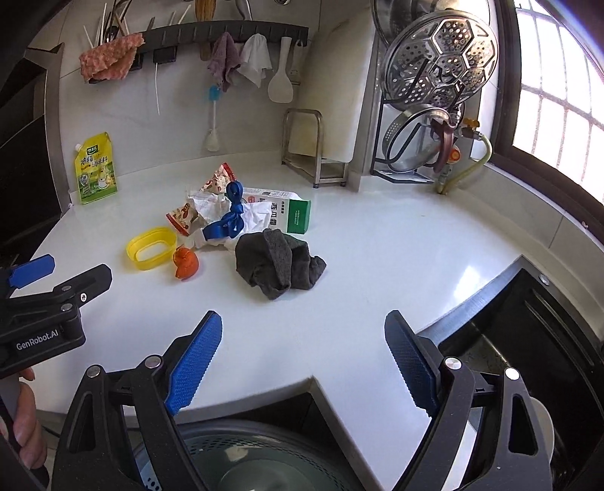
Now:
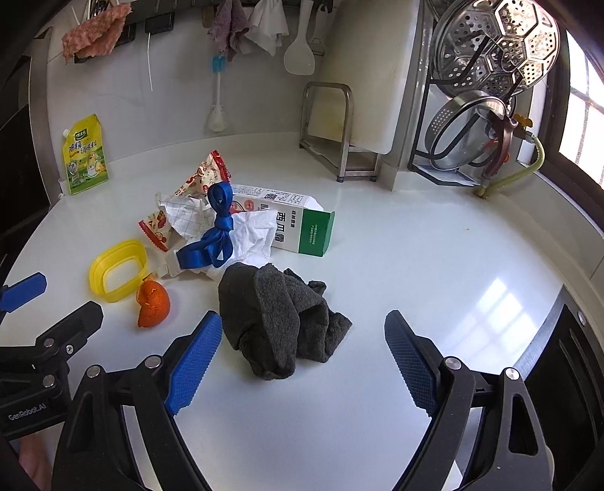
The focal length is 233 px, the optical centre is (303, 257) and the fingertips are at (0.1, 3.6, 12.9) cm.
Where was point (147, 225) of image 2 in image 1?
[172, 217]
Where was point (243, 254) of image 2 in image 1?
[249, 230]
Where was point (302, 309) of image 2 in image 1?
[293, 247]
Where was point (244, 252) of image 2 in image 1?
[250, 229]
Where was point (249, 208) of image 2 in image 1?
[251, 201]
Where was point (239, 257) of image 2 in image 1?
[246, 232]
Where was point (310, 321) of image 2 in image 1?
[298, 259]
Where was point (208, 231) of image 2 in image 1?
[225, 214]
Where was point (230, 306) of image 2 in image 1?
[244, 258]
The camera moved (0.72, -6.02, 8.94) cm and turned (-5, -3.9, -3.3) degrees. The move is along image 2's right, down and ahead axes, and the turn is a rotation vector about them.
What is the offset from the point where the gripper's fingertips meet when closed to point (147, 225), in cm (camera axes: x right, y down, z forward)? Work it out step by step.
In image 1: (172, 217)
Lens distortion: too large to triangulate
Depth ≈ 21.8 cm
Right of the camera ≈ -17.6 cm
Down from the camera ≈ -3.7 cm
Offset = (right, down, depth) − fingertips = (-17.6, -3.7, 21.8) − (0.1, 3.6, 12.9) = (-17.7, -7.3, 8.9) cm
Between the fingers? no
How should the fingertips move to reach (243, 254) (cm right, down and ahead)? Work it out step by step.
In image 1: (249, 230)
Lens distortion: small
Without the rotation = (249, 230) rotated by (5, 3.9, 3.3) degrees = (267, 207)
Shift in y = 207 − 254 = -47 px
Pixels from centre = 207 − 257 = -50 px
Depth = (focal length × move down − pixels from centre × move ahead) / shift = (233 × (-6.02) − (-50) × 8.94) / (-47) = (-1402.66 − (-447)) / (-47) = -955.66 / (-47) = 20.3 cm
Right of the camera ≈ -5.4 cm
Down from the camera ≈ -0.3 cm
Offset = (right, down, depth) − fingertips = (-5.4, -0.3, 20.3) − (0.1, 3.6, 12.9) = (-5.5, -3.9, 7.4) cm
Between the fingers? no
